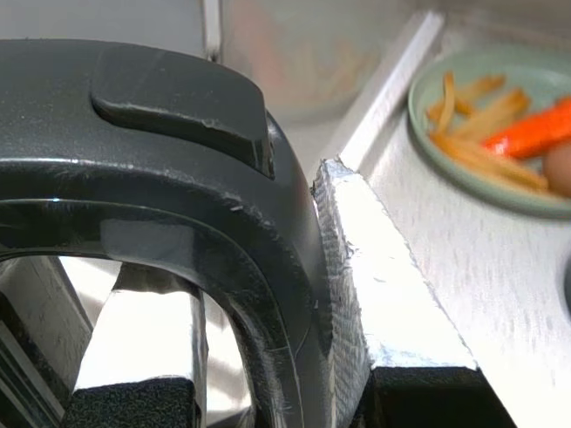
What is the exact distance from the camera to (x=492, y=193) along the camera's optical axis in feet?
1.434

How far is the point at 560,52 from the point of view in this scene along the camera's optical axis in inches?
20.73

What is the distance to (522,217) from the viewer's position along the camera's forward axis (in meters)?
0.439

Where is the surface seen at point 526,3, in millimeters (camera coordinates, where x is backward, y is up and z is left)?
(-510, 179, -201)

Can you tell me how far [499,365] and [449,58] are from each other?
29.1 centimetres

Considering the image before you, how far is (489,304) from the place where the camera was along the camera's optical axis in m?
0.385

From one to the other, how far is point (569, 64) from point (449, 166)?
0.568 ft

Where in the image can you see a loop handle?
[103, 139]

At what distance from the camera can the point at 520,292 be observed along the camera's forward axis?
0.393 meters

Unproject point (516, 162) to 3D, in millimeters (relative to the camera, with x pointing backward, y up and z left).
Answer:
(-455, 39, -172)

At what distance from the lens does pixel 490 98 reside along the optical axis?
0.513 meters

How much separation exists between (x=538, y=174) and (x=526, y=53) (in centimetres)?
14.6

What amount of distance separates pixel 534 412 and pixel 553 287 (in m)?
0.094

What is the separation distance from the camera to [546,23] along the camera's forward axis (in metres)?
0.515

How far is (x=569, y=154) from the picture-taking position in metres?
0.433
